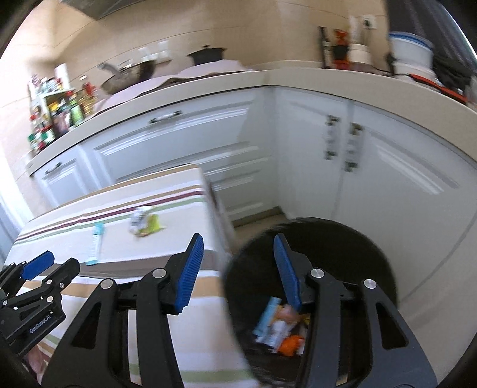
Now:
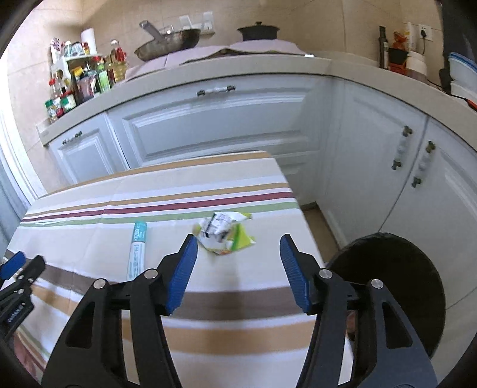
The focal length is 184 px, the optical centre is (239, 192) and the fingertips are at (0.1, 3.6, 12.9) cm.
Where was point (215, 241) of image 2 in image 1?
[137, 227]
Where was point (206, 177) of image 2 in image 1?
[146, 189]
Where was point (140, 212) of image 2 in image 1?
[102, 218]
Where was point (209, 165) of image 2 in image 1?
[149, 180]
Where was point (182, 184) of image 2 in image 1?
[130, 195]
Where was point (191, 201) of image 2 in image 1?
[134, 206]
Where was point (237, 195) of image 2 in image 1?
[164, 197]
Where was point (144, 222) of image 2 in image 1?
[102, 223]
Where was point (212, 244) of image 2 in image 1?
[136, 230]
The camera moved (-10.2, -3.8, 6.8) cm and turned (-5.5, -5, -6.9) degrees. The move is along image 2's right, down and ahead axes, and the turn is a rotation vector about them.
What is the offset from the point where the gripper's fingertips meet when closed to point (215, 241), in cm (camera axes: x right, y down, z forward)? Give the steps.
Same point in image 1: (137, 227)
Lens distortion: too large to triangulate
Depth by eye ≈ 17.5 cm
Right of the camera = (x - centre x) · depth / focal length = (215 - 239) · 17.5 / 184 = -2.3 cm
Down from the camera = (y - centre y) · depth / focal length = (241 - 192) · 17.5 / 184 = 4.7 cm
From the fingertips = (right, down, depth) - fingertips = (-2.3, 4.7, 17.5) - (0.1, 3.6, 12.9) = (-2.4, 1.1, 4.6) cm
Between the fingers? no
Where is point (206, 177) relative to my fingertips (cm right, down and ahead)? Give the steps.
Same point in image 1: (146, 189)
Lens distortion: too large to triangulate
Depth by eye ≈ 28.6 cm
Right of the camera = (x - centre x) · depth / focal length = (206 - 239) · 28.6 / 184 = -5.1 cm
Down from the camera = (y - centre y) · depth / focal length = (177 - 192) · 28.6 / 184 = -2.3 cm
From the fingertips = (right, down, depth) - fingertips = (-5.1, -2.3, 28.6) - (0.1, 3.6, 12.9) = (-5.2, -5.9, 15.7) cm
Between the fingers? no
